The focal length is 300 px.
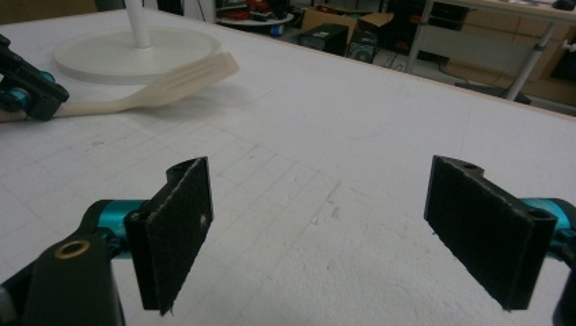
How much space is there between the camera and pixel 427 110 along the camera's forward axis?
13.07 inches

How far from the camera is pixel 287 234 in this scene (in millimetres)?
181

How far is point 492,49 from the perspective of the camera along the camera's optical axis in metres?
1.571

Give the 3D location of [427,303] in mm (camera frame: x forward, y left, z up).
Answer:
(152, -72, -73)

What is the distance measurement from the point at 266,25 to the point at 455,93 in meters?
2.749

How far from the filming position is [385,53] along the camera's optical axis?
8.077ft

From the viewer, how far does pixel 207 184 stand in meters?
0.100

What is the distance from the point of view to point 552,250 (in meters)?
0.066

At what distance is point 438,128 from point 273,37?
9.365 ft

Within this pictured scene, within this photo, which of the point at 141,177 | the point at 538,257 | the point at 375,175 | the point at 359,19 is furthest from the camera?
the point at 359,19

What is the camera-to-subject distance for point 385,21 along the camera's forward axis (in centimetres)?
242.4

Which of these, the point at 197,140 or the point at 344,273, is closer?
the point at 344,273

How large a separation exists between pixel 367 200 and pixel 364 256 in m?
0.048

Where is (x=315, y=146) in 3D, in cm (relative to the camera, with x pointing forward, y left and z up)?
(25.9, -2.5, 1.4)

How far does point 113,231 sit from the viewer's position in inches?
2.88

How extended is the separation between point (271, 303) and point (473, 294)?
10.9cm

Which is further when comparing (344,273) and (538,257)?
(344,273)
